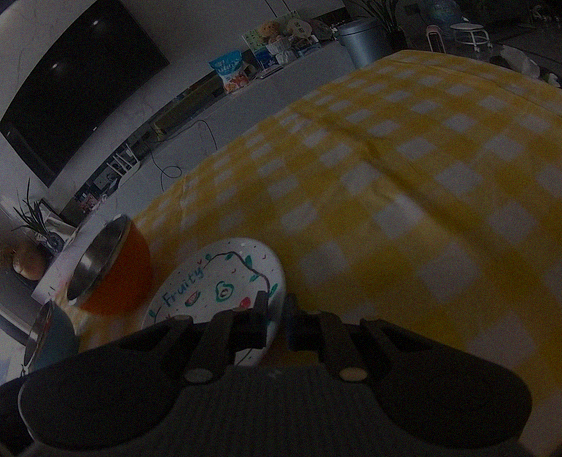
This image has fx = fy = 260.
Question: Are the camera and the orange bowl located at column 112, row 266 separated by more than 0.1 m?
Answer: yes

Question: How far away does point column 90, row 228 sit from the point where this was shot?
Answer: 1.401 m

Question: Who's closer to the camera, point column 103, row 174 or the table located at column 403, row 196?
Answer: the table located at column 403, row 196

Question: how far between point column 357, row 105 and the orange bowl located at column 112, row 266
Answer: 0.338 m

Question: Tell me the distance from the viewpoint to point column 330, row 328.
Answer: 0.082 m

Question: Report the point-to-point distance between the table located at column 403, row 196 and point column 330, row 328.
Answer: 0.131 m

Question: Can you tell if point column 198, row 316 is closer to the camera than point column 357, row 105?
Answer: yes

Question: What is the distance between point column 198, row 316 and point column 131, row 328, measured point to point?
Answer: 0.118 m

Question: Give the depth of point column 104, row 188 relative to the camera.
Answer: 1.512 m

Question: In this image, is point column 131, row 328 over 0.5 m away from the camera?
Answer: no

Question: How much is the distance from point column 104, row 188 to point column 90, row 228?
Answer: 0.296 m

